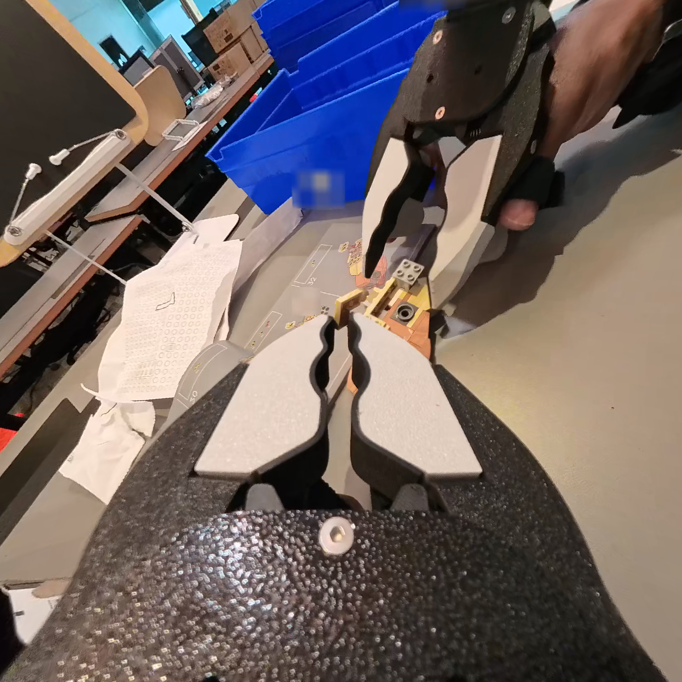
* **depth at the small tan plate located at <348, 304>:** 5 inches.
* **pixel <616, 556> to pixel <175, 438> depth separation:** 2 inches.
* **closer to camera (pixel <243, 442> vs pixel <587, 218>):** Pixel <243, 442>.
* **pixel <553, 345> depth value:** 7 inches.
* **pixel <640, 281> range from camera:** 6 inches.
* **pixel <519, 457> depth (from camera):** 3 inches.
